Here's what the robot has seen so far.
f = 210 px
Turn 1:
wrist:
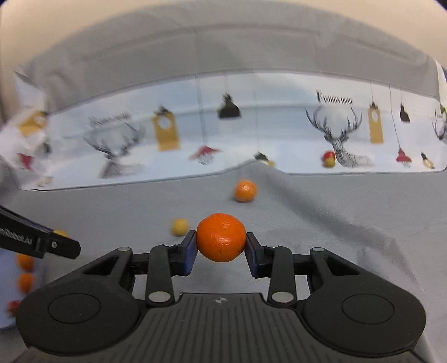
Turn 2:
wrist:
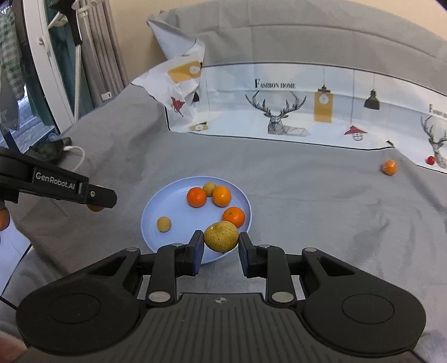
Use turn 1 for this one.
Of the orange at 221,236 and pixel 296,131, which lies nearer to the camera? The orange at 221,236.
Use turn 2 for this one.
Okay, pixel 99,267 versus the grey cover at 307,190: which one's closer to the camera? Pixel 99,267.
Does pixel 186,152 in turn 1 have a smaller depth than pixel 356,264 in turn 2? Nope.
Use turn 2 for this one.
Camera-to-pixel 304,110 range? 0.587 meters.
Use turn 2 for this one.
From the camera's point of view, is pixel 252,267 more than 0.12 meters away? Nope.
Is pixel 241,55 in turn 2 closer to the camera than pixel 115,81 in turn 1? Nope.
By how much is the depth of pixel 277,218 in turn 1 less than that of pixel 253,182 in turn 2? 0.114 meters.
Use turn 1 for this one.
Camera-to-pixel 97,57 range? 0.410 meters.
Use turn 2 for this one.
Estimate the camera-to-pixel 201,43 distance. 0.533 meters.
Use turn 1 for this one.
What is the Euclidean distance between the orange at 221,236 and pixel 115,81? 0.524 meters.
